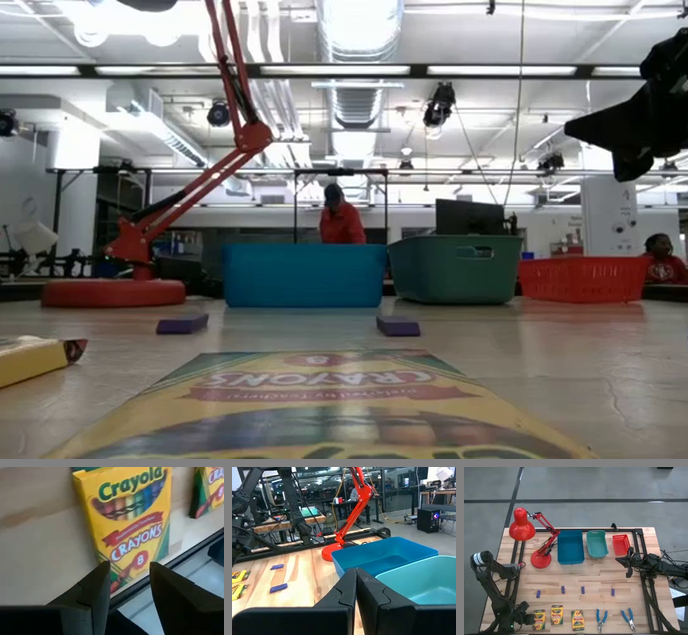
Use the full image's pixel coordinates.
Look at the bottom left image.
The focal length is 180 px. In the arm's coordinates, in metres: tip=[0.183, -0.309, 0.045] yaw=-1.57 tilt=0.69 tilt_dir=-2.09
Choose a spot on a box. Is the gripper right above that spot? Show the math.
Box: pixel (126, 518)
Going straight down, the gripper lands at: (109, 547)
Gap right in the image: about 0.015 m
Gap up in the image: about 0.018 m
Image right, in the arm's axes = (cos(yaw), sin(yaw)) = (cos(-1.57), sin(-1.57)) = (0.001, -1.000)
Image up, in the arm's axes = (-sin(yaw), cos(yaw)) = (1.000, 0.001)
Move = gap right * image right + gap up * image up = 0.015 * (0.001, -1.000) + 0.018 * (1.000, 0.001) = (0.018, -0.015) m
New position = tip + move = (0.183, -0.309) + (0.018, -0.015) = (0.201, -0.324) m
Distance to move = sqrt(0.018^2 + (-0.015)^2) = 0.023 m
Lined up (within 0.02 m)? 0.023 >= 0.02, so no
